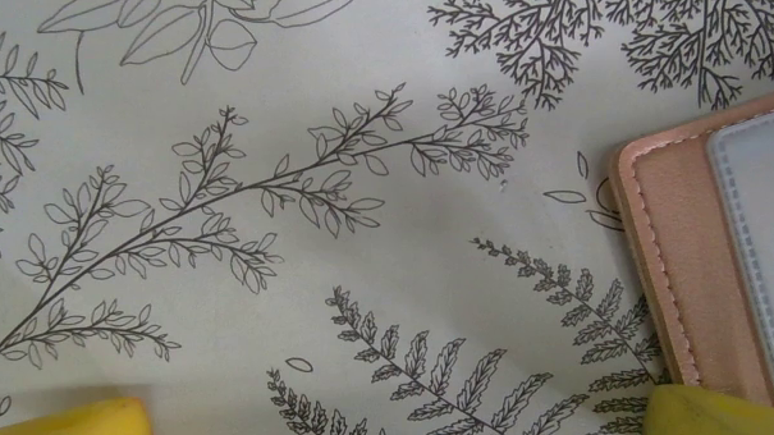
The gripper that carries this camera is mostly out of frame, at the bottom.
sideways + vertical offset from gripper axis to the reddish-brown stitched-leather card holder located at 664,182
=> Right: 5 centimetres / up: 4 centimetres
